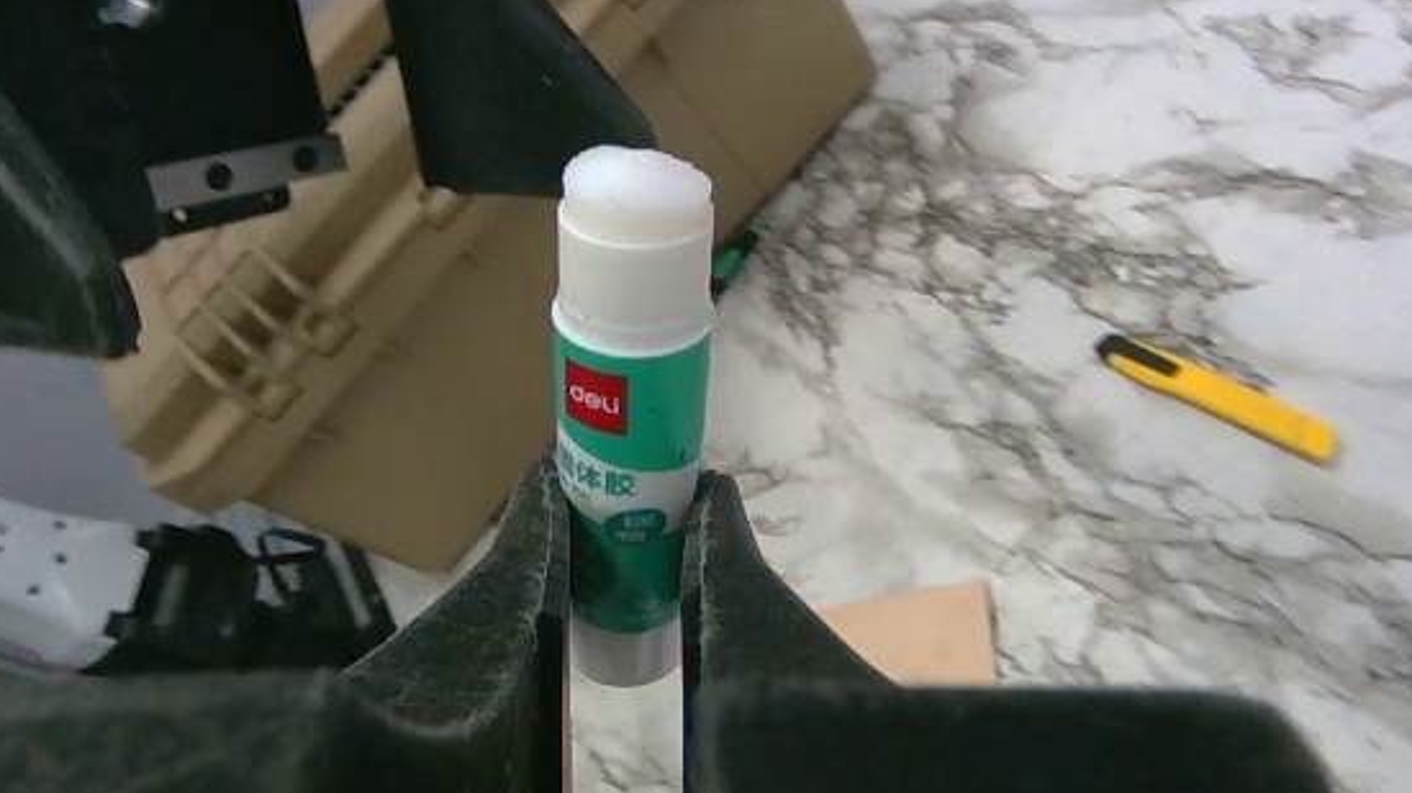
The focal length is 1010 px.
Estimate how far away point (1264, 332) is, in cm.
40.5
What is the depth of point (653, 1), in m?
0.48
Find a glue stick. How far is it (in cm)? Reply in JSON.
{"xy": [635, 311], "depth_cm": 11.2}
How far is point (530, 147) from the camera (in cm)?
20.3
